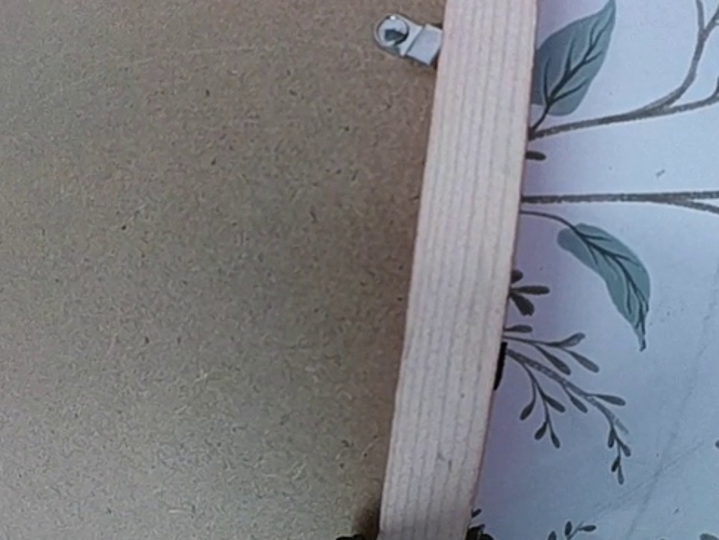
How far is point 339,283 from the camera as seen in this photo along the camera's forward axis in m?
0.101

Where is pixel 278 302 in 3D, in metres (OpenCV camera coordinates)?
(-0.017, 0.007, 0.104)

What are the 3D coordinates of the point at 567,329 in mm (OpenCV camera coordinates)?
(40, 11, 91)

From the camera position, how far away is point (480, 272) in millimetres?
85

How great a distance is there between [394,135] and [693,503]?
9.9 centimetres

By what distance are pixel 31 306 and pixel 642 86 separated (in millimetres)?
161

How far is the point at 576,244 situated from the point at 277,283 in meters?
0.061

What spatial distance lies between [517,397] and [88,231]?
0.109m

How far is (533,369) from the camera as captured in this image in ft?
0.306

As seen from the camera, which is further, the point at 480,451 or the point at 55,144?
the point at 55,144

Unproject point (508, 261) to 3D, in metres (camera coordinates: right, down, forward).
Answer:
(0.025, -0.002, 0.084)

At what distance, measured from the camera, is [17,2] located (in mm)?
132

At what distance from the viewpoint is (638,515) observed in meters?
0.084

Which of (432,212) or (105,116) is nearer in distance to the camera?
(432,212)

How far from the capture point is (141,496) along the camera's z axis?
0.113 metres

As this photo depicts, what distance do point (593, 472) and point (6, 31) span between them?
0.213 metres

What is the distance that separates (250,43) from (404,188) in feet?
0.165

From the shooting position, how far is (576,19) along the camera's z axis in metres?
0.092

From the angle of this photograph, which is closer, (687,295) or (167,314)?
(687,295)

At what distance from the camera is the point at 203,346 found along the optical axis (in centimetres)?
10.8

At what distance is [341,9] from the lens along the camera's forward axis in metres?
0.101
